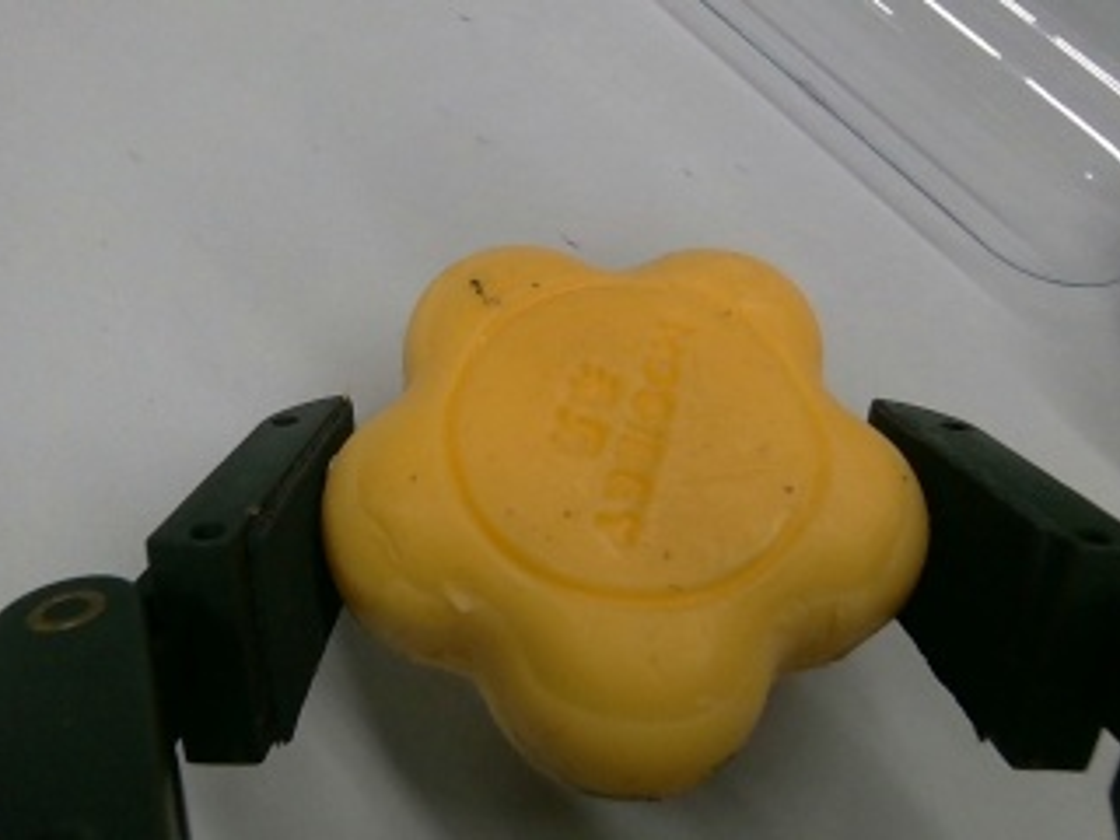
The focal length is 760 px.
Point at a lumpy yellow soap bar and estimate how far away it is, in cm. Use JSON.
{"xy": [628, 526], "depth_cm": 6.6}
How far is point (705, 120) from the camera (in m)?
0.143
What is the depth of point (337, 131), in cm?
13.4
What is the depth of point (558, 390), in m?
0.071
